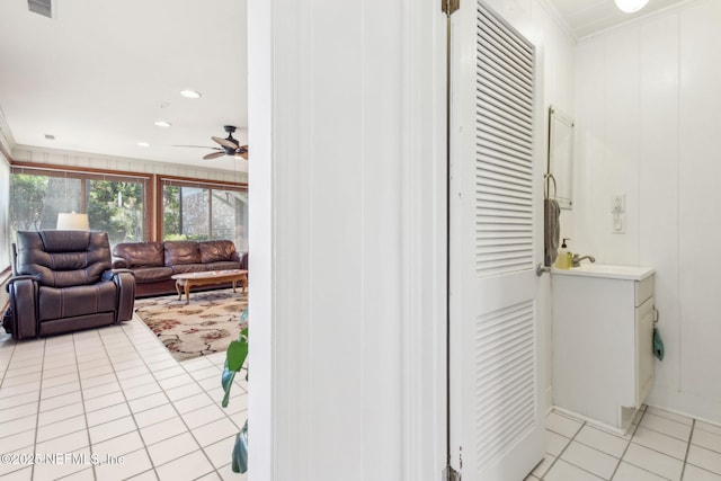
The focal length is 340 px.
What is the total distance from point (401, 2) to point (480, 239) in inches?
31.0

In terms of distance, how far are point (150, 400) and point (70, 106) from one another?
3465mm

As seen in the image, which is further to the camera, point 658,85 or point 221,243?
point 221,243

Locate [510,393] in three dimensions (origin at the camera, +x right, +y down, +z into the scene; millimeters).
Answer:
(620, 631, 1393)

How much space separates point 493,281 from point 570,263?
1.23m

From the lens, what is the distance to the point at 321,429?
82 cm

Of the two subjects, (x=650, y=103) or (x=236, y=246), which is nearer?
(x=650, y=103)

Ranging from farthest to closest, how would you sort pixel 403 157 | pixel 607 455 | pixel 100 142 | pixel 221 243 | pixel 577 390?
pixel 221 243, pixel 100 142, pixel 577 390, pixel 607 455, pixel 403 157

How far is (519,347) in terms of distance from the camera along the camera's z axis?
1440 millimetres

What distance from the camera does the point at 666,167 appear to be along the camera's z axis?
7.04 ft

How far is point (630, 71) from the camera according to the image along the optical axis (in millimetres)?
2268

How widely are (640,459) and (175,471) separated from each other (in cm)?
227

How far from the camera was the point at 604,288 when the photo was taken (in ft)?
6.41

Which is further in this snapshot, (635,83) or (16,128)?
(16,128)

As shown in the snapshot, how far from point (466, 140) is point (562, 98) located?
68.1 inches

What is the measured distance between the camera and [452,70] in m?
1.05

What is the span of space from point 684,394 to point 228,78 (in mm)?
4179

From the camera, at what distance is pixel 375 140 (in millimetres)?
917

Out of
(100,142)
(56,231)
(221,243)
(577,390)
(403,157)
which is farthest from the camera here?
(221,243)

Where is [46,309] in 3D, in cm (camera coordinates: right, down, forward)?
(-316, 69, 341)

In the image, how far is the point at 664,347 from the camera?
2148 millimetres

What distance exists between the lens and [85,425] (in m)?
1.98

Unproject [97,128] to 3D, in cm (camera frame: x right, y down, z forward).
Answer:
(-354, -150, 454)
